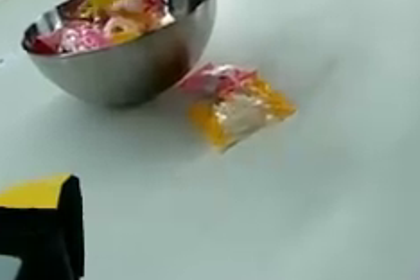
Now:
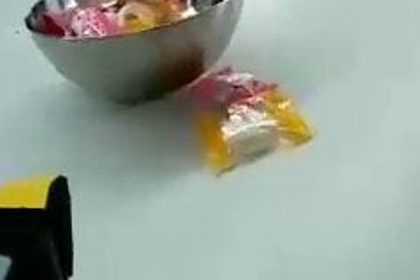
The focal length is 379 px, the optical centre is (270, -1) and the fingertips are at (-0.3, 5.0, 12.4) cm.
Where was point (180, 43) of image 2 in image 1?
[166, 47]
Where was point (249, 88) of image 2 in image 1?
[233, 77]
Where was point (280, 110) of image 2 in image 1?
[264, 91]
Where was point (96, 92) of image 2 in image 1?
[94, 101]
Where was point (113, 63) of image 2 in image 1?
[108, 72]
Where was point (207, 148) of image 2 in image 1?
[203, 133]
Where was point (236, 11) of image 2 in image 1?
[211, 12]
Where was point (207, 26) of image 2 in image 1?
[188, 28]
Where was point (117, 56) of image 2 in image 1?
[111, 65]
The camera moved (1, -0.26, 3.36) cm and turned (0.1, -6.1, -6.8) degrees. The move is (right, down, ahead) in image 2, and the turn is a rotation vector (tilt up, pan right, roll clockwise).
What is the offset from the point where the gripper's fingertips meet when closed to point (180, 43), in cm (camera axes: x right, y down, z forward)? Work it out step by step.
In image 1: (166, 47)
Lens distortion: too large to triangulate
Estimated depth ≈ 25.1 cm
Right of the camera ≈ -6.1 cm
Down from the camera ≈ 3.0 cm
From the fingertips = (right, down, depth) - fingertips = (-6.1, 3.0, 25.1) - (-0.3, 5.0, 12.4) = (-5.8, -2.0, 12.7) cm
Would the fingertips close on that exact spot? no
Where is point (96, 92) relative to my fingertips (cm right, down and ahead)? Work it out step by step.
In image 1: (94, 101)
Lens distortion: too large to triangulate
Estimated depth ≈ 27.1 cm
Right of the camera ≈ -13.8 cm
Down from the camera ≈ 7.4 cm
From the fingertips = (right, down, depth) - fingertips = (-13.8, 7.4, 27.1) - (-0.3, 5.0, 12.4) = (-13.5, 2.4, 14.7) cm
Would the fingertips close on that exact spot? no
